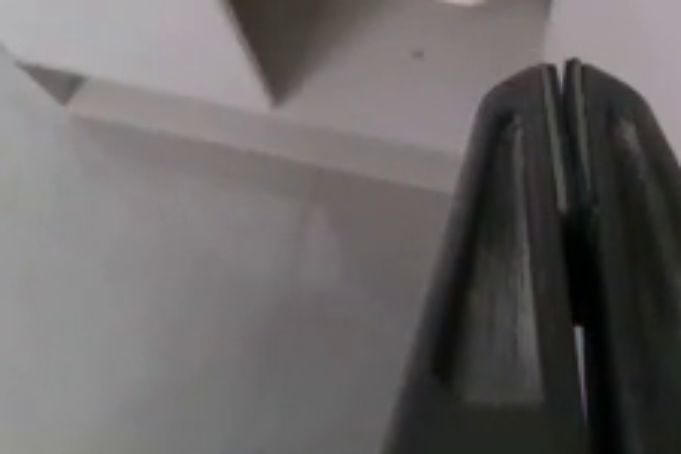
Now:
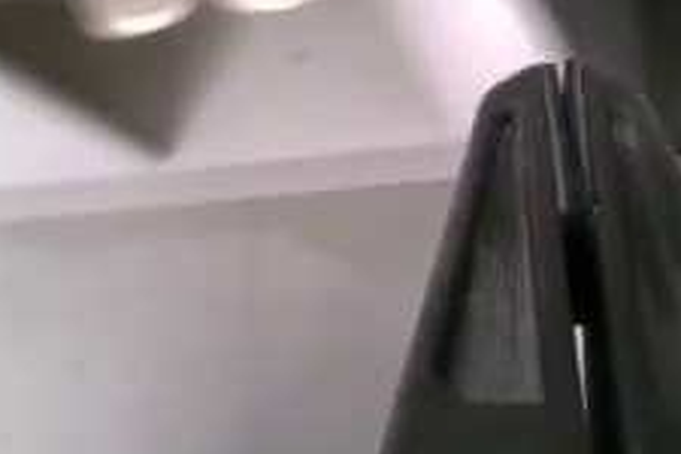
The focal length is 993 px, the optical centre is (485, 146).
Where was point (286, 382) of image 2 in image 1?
[302, 335]
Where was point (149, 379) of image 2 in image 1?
[184, 295]
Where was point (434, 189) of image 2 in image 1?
hidden
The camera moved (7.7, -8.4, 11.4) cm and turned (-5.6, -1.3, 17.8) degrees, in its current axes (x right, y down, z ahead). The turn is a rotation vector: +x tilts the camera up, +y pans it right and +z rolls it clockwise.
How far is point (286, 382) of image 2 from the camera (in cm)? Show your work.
Same point in image 1: (302, 335)
Lens distortion: small
Corrected for the turn = (302, 335) rotated by (5.6, 1.3, -17.8) degrees = (378, 279)
Disparity in y = 279 - 382 = -103 px
Pixels from centre = 279 - 146 = 133 px
Depth = (focal length · move down - pixels from centre · move ahead) / disparity = (993 · (-8.4) - 133 · 11.4) / (-103) = (-8341.2 - 1516.2) / (-103) = -9857.4 / (-103) = 95.7 cm
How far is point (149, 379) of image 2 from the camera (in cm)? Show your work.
Same point in image 1: (184, 295)
Lens distortion: small
Corrected for the turn = (184, 295) rotated by (5.6, 1.3, -17.8) degrees = (256, 277)
Disparity in x = 256 - 149 = 107 px
Pixels from centre = 256 - 485 = -229 px
Depth = (focal length · move right - pixels from centre · move ahead) / disparity = (993 · 7.7 - (-229) · 11.4) / 107 = (7646.1 - (-2610.6)) / 107 = 10256.7 / 107 = 95.9 cm
